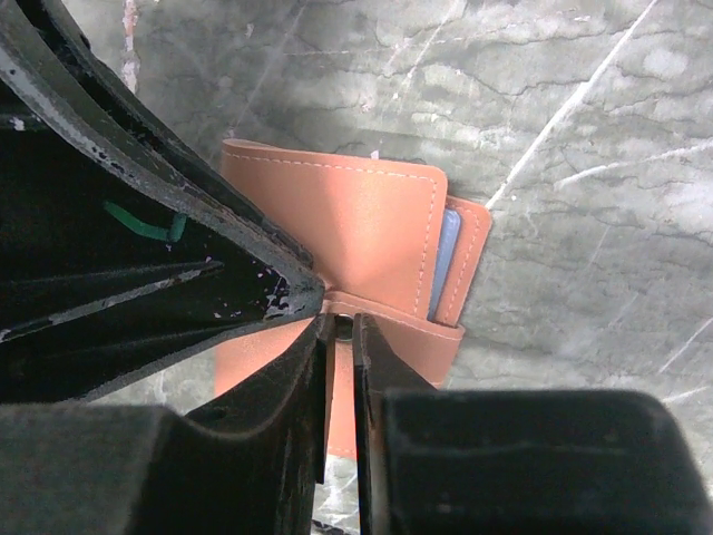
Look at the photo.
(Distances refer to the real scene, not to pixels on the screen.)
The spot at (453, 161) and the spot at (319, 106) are 44 millimeters apart.
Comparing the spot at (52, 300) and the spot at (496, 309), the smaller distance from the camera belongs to the spot at (52, 300).
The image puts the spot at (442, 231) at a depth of 146 millimeters.
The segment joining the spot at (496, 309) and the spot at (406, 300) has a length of 33 millimeters.
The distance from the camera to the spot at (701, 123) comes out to 126 millimeters.
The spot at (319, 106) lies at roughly 146 millimeters from the camera.
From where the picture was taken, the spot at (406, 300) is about 148 millimeters away.
